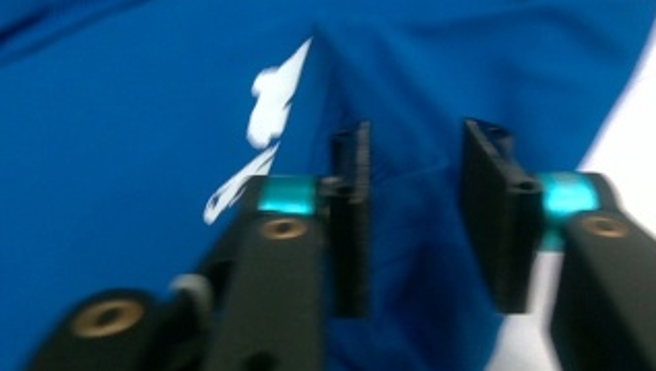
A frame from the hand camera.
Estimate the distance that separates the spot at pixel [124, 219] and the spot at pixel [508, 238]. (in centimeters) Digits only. 11.4
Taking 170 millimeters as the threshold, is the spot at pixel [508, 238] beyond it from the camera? No.
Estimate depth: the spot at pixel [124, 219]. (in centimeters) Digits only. 14.4
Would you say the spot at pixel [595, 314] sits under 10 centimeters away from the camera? Yes.
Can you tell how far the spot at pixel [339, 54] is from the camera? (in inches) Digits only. 5.7
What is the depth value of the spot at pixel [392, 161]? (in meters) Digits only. 0.112
